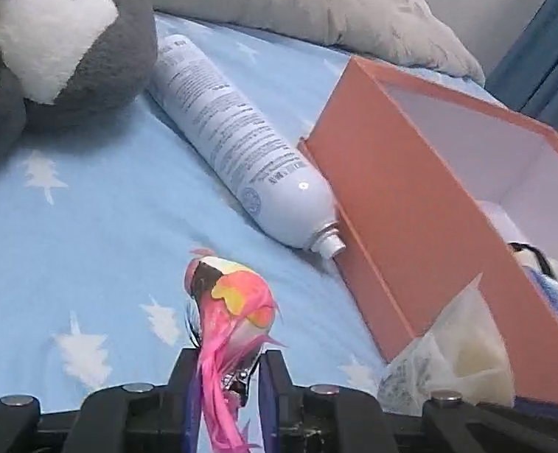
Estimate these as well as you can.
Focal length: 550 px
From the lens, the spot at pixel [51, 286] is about twenty-eight centimetres away.
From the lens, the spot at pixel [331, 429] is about ten centimetres away.
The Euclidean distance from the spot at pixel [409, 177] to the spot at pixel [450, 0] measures one hundred ninety-two centimetres.
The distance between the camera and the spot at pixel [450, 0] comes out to one hundred ninety-seven centimetres.
